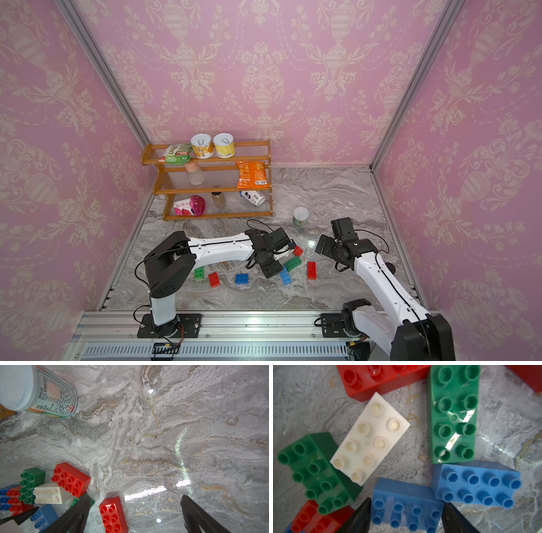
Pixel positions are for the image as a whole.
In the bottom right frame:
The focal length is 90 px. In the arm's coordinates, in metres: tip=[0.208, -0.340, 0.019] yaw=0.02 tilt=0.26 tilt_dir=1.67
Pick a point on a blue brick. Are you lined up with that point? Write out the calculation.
Blue brick: at (401, 491)
Where the gripper would land: (406, 500)
Error right in the picture ≈ -0.005 m
Error up in the picture ≈ 0.015 m
Picture right, in the arm's axes = (cos(yaw), sin(yaw)) = (cos(0.02), sin(0.02)) = (1.000, 0.020)
Picture up, in the arm's axes = (-sin(yaw), cos(yaw)) = (-0.020, 1.000)
Move = error right · picture right + error up · picture up = -0.005 · (1.000, 0.020) + 0.015 · (-0.020, 1.000) = (-0.005, 0.015) m
New position = tip + move = (0.208, -0.340) + (-0.005, 0.015) = (0.203, -0.325) m
Length of the move = √((-0.005)² + 0.015²) = 0.016 m
Lined up (within 0.02 m)? 0.016 < 0.02, so yes
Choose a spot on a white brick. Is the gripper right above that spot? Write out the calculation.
White brick: at (368, 437)
Where the gripper would land: (406, 500)
Error right in the picture ≈ -0.027 m
Error up in the picture ≈ 0.062 m
Picture right, in the arm's axes = (cos(yaw), sin(yaw)) = (cos(0.02), sin(0.02)) = (1.000, 0.020)
Picture up, in the arm's axes = (-sin(yaw), cos(yaw)) = (-0.020, 1.000)
Move = error right · picture right + error up · picture up = -0.027 · (1.000, 0.020) + 0.062 · (-0.020, 1.000) = (-0.028, 0.061) m
New position = tip + move = (0.208, -0.340) + (-0.028, 0.061) = (0.180, -0.279) m
Length of the move = √((-0.028)² + 0.061²) = 0.067 m
Lined up (within 0.02 m)? 0.067 ≥ 0.02, so no
